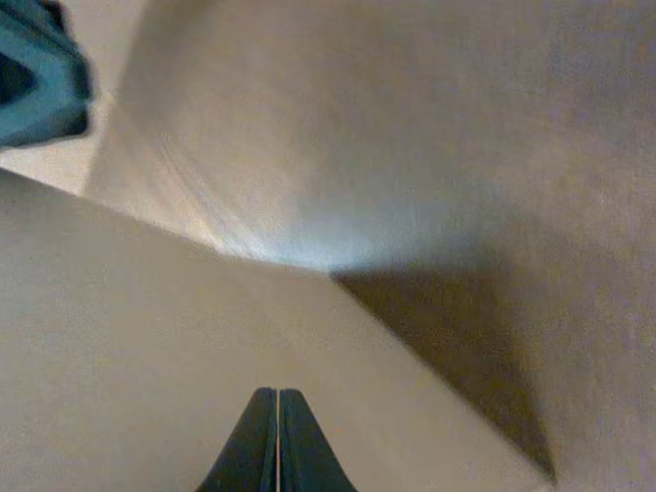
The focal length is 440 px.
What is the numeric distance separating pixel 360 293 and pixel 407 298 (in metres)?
0.039

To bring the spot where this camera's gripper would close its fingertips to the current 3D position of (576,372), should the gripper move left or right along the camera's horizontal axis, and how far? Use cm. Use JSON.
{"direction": "right", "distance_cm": 12.5}

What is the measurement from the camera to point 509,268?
0.813ft

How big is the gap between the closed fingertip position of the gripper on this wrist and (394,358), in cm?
17.9

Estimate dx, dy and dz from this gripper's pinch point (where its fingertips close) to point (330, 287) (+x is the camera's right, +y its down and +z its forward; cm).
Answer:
(1.1, -0.6, 21.6)

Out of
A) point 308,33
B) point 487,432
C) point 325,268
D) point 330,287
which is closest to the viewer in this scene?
point 487,432

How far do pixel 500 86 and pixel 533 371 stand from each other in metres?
0.159

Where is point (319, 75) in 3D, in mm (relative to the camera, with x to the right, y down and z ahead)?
(-9, -147, 384)

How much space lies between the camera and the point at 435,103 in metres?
0.296

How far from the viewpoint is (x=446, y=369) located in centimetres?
26.3

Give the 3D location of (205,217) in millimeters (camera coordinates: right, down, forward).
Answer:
(-137, -31, 483)

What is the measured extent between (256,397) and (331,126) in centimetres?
30.6

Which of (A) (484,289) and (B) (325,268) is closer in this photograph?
(A) (484,289)

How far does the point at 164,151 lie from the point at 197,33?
0.536 feet

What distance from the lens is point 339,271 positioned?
0.332 meters

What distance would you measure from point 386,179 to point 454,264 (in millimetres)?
80

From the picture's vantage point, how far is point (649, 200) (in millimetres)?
210

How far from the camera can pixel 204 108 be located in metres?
0.527

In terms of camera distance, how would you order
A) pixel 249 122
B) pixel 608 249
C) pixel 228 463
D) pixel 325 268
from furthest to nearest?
1. pixel 249 122
2. pixel 325 268
3. pixel 608 249
4. pixel 228 463

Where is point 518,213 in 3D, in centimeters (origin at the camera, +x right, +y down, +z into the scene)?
(10.1, -1.7, 24.8)

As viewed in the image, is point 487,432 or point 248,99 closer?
point 487,432

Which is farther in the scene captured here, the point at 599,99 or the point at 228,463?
the point at 599,99

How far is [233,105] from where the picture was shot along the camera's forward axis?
0.480m

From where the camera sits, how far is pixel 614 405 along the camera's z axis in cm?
20.7

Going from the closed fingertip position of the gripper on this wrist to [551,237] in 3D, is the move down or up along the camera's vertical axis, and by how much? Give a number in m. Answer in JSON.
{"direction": "up", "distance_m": 0.039}

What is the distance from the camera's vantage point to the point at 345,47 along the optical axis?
36.7 centimetres

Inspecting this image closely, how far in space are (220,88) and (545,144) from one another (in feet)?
1.240
